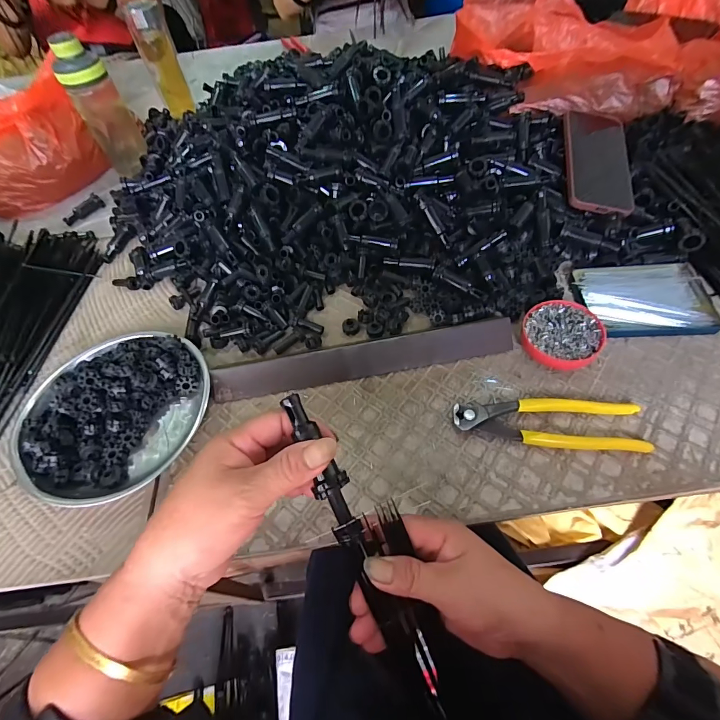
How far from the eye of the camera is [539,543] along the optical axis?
34.65 inches

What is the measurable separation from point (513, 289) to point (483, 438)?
186 millimetres

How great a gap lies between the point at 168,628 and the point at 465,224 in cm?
49.7

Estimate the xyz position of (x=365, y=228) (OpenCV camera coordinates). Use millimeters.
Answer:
(6, -168, 488)

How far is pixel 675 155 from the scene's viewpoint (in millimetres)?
516

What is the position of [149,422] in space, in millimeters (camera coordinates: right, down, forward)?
(-215, 64, 389)

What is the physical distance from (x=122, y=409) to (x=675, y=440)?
52.3 cm

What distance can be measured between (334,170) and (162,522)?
0.45 meters

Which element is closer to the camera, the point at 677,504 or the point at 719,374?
the point at 719,374

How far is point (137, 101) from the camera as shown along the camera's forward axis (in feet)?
3.07

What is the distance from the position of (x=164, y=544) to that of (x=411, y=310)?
0.34 m

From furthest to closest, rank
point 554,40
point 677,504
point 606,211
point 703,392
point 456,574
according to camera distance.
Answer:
point 677,504 → point 554,40 → point 606,211 → point 703,392 → point 456,574

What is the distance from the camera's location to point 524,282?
1.435ft

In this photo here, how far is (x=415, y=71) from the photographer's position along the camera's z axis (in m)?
0.56

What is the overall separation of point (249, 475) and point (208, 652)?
0.98 m

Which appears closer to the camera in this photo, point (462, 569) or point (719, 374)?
point (462, 569)

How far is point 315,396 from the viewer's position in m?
0.40

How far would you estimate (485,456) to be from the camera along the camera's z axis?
1.134 ft

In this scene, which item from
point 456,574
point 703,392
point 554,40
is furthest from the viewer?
point 554,40

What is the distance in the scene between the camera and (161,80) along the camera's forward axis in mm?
755

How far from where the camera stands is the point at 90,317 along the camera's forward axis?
496mm

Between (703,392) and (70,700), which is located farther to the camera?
(703,392)

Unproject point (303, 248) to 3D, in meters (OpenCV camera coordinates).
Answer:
(-0.074, -0.146, 0.501)
